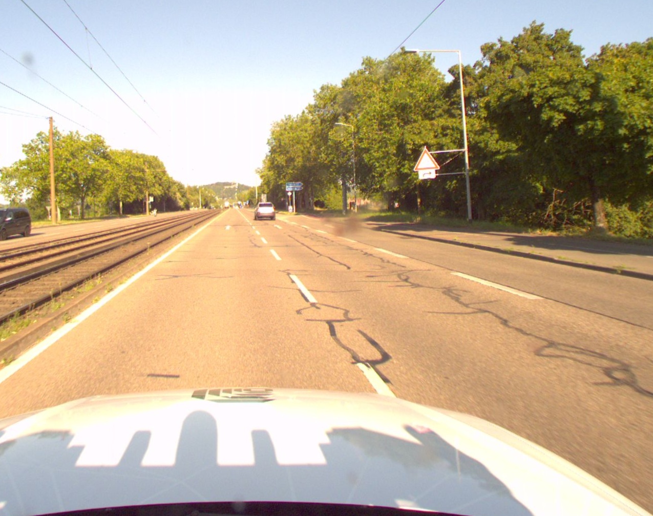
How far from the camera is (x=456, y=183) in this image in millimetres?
27349

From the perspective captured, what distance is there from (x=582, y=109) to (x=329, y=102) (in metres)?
45.2

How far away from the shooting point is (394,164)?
134 feet

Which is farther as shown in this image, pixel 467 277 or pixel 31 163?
pixel 31 163

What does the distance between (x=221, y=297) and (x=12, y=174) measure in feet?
207

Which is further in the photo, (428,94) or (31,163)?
(31,163)

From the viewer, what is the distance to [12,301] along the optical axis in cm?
832

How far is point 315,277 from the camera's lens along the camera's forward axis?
10339mm

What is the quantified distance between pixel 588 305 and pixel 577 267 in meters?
4.90

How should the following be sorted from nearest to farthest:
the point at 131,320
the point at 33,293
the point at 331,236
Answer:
the point at 131,320 → the point at 33,293 → the point at 331,236

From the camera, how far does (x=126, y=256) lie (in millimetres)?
15836

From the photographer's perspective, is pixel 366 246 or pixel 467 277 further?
pixel 366 246

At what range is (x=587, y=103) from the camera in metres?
15.7

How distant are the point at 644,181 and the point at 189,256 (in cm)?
1440

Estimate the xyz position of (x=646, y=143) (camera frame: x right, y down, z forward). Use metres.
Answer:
(8.46, -3.19, 15.38)

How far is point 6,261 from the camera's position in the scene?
15070 mm

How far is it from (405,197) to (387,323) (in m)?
55.1

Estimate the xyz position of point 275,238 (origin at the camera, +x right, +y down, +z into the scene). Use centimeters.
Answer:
(-240, -87, 2192)

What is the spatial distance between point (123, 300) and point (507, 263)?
9.23m

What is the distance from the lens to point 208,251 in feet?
52.2

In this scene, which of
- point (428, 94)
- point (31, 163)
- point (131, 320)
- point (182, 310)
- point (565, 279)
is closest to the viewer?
point (131, 320)

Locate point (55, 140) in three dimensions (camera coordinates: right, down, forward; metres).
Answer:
(-36.78, -15.53, 60.46)

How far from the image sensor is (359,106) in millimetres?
50691
